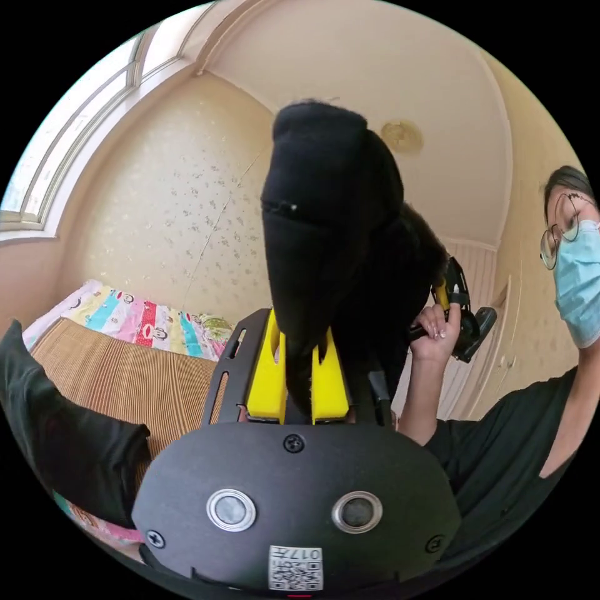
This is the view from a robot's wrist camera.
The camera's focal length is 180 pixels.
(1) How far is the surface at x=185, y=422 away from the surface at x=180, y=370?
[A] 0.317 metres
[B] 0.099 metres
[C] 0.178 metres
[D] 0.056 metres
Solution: A
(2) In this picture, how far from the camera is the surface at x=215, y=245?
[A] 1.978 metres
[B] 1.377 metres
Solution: B
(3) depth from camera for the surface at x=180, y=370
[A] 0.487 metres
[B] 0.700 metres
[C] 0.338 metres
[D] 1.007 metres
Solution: B
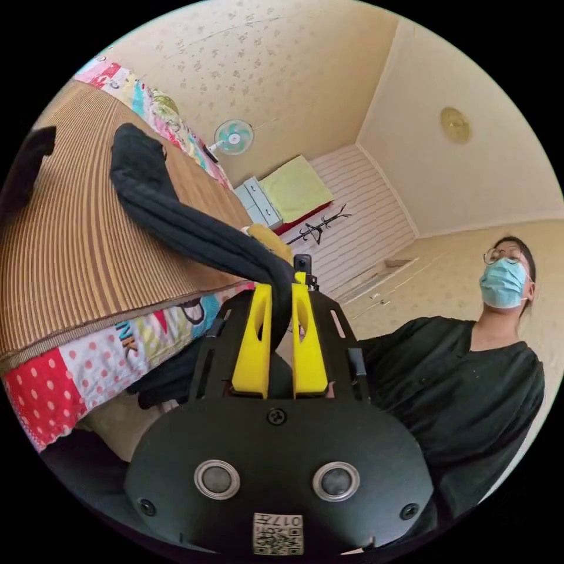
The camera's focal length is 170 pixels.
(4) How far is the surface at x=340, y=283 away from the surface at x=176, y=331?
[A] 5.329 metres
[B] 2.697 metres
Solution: B
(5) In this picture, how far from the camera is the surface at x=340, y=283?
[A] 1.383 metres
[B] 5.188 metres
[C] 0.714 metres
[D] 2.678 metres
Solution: D
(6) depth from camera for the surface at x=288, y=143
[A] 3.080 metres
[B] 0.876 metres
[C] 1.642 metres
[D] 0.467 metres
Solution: C
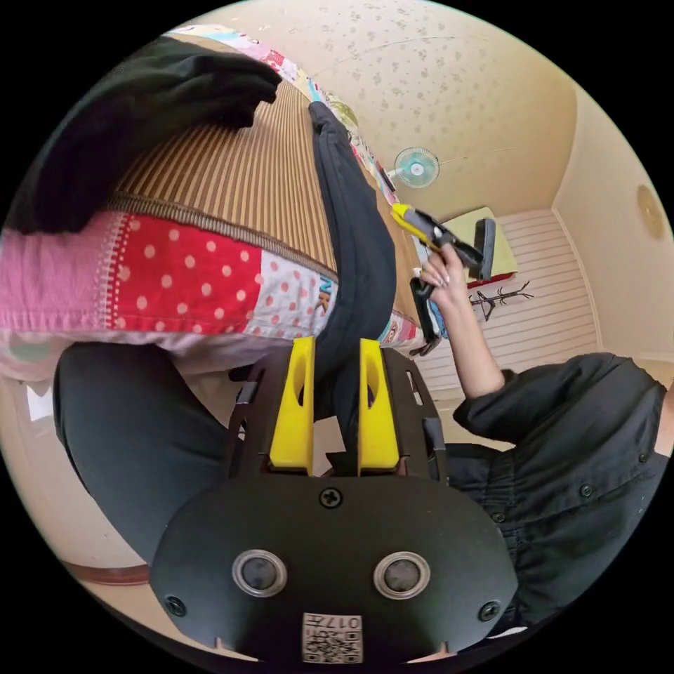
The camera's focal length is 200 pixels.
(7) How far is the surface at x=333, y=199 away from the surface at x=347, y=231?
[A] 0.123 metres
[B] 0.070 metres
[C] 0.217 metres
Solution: B
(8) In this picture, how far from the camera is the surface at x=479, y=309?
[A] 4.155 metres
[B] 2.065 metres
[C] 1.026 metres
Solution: B
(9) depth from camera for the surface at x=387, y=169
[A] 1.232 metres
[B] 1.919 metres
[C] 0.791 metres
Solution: A
